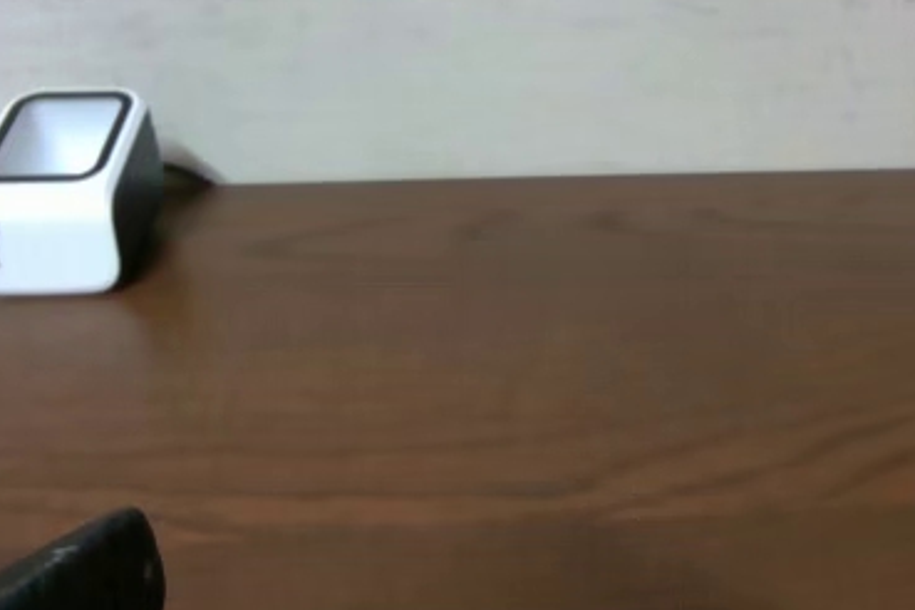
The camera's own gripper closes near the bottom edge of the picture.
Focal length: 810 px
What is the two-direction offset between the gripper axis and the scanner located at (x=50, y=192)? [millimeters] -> Left 275mm, down 62mm.
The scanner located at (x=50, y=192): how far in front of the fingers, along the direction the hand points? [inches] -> Approximately 13.5in.
